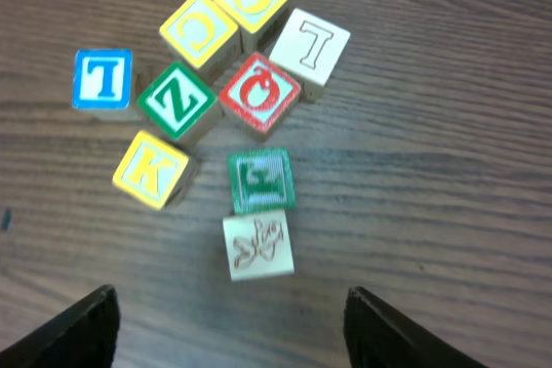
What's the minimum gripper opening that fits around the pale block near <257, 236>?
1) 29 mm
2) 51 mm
1)
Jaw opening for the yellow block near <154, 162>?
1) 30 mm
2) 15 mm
1)
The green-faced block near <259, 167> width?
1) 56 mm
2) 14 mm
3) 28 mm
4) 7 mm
3)
